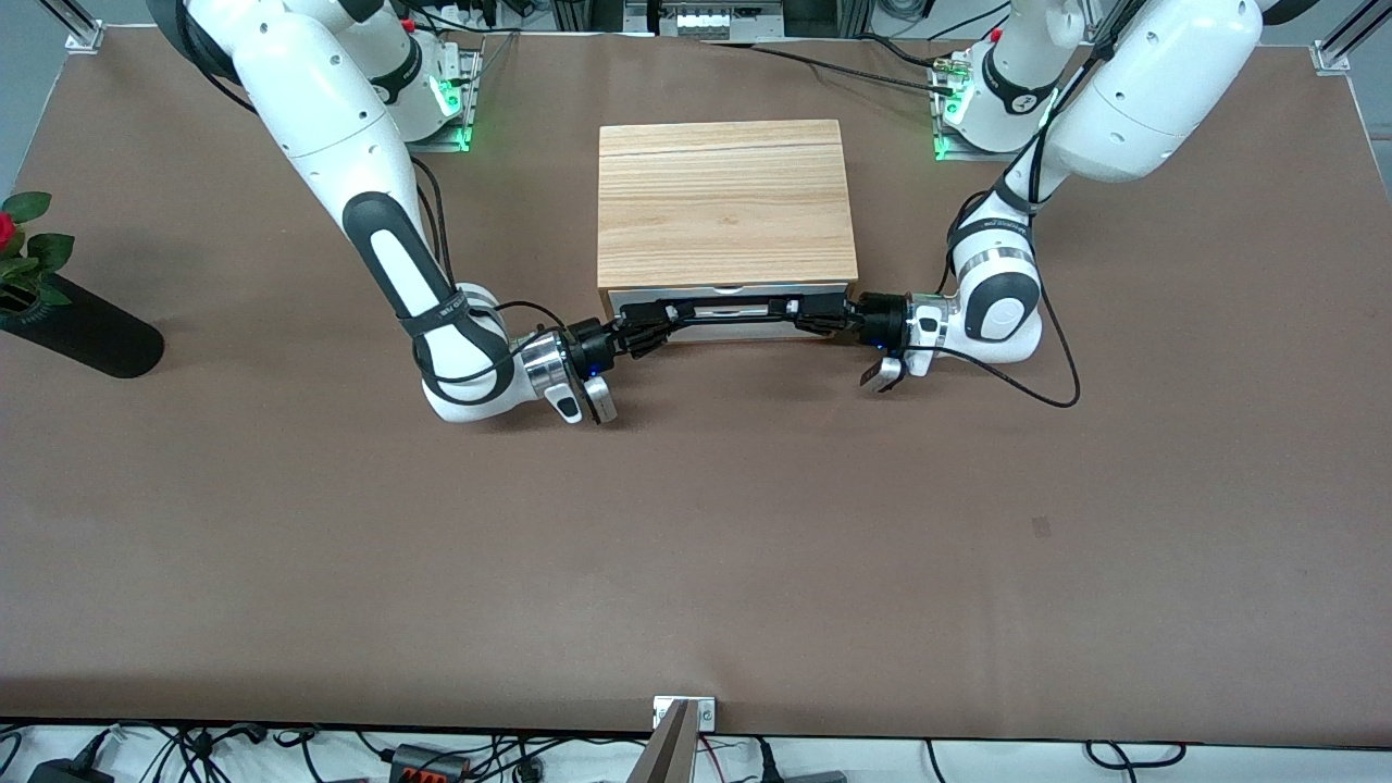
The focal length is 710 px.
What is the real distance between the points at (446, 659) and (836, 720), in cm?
54.5
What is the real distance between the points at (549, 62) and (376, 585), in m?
0.96
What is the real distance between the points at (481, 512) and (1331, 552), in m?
1.25
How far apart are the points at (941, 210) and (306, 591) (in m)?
1.17
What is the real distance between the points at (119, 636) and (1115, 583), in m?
1.42
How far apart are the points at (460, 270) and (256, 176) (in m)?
0.42
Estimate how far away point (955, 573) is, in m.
1.03
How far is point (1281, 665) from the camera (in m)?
0.98
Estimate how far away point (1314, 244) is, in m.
1.20
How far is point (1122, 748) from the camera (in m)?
0.95
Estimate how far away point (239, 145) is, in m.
1.27
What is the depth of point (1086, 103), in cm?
71.5
